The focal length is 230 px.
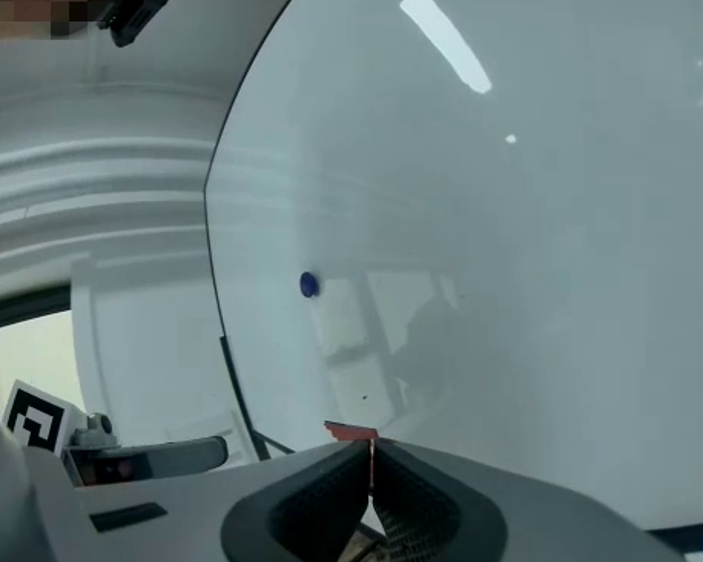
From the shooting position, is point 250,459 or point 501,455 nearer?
point 501,455

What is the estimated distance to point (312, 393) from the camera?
0.30 metres

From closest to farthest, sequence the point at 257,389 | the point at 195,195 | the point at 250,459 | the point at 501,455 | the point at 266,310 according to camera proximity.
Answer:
the point at 501,455
the point at 266,310
the point at 257,389
the point at 250,459
the point at 195,195

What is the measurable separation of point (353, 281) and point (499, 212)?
138 millimetres

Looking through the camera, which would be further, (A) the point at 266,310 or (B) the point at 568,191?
(A) the point at 266,310

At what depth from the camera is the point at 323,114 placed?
0.25 metres

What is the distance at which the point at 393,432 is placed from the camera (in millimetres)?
193

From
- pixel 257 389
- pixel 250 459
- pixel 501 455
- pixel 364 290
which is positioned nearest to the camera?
pixel 501 455

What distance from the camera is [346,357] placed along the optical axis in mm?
238

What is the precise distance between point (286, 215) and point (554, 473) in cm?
38.6

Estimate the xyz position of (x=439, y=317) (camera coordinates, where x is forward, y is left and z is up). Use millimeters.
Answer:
(157, -63, -25)

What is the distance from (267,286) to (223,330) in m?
0.47

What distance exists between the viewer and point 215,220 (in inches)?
26.59

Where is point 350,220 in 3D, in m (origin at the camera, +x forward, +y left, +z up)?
(0.223, 0.001, 0.058)

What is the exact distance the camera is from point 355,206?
0.712 ft

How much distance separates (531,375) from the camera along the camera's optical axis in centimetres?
10.8

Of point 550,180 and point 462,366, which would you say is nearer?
point 550,180

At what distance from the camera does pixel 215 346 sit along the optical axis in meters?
1.16

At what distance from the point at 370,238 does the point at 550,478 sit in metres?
0.23

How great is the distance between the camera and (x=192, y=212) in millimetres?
1330

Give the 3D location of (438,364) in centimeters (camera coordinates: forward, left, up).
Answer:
(15.8, -6.5, -6.2)

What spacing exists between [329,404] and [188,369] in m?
1.16

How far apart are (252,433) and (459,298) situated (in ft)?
2.56
